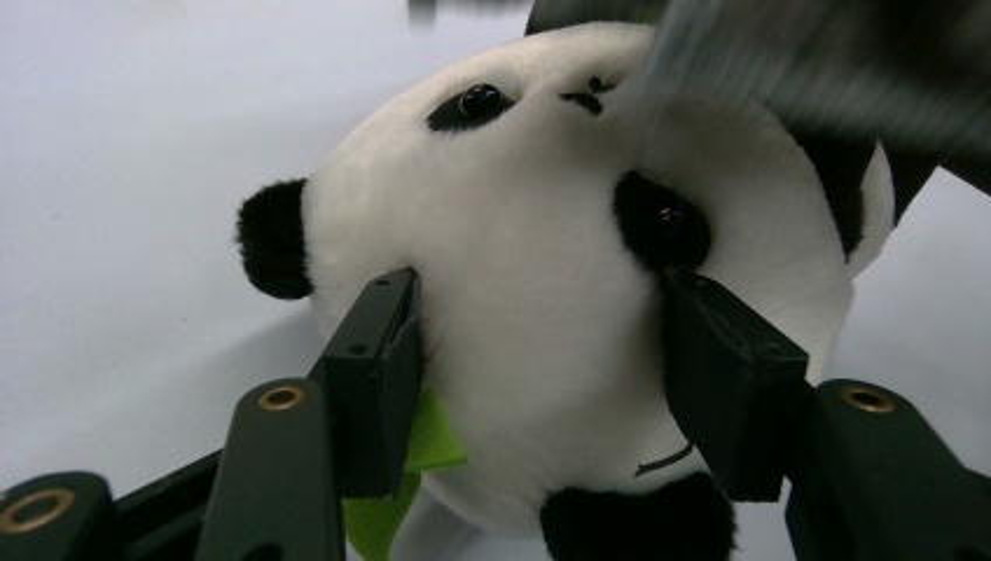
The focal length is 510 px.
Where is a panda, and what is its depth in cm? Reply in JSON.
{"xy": [538, 183], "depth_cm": 10.0}
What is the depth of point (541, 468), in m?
0.09
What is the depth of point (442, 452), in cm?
9.1
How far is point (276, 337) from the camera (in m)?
0.17
